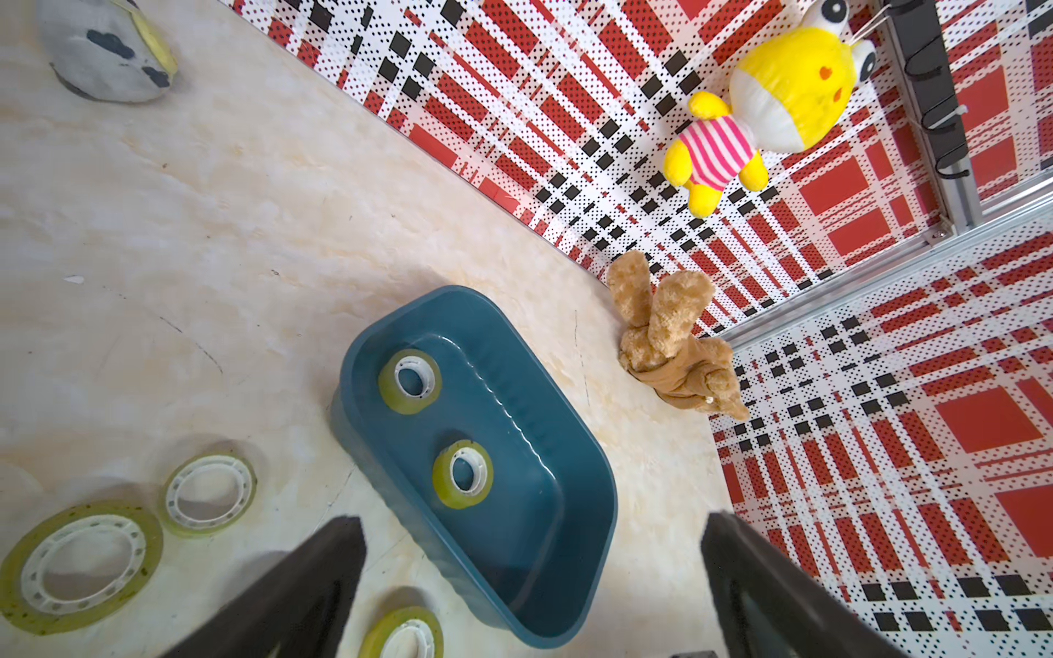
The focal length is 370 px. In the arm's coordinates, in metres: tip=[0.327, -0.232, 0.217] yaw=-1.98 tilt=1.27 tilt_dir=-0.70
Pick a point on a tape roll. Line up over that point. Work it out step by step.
Tape roll: pixel (407, 403)
Spot straight below the gripper: (295, 598)
Gap right in the picture ≈ 0.035 m
Gap up in the picture ≈ 0.122 m
Picture right, in the arm's axes = (cos(yaw), sin(yaw)) = (cos(-1.98), sin(-1.98)) = (-0.398, -0.917)
Picture up, in the arm's axes = (-sin(yaw), cos(yaw)) = (0.917, -0.398)
Move = gap right × picture right + gap up × picture up = 0.035 × (-0.398, -0.917) + 0.122 × (0.917, -0.398) = (0.098, -0.081) m
New position = tip + move = (0.327, -0.232) + (0.098, -0.081) = (0.425, -0.313) m
Distance to move = √(0.098² + (-0.081)²) = 0.127 m
Lined up before the move (within 0.02 m)? 0.127 ≥ 0.02, so no
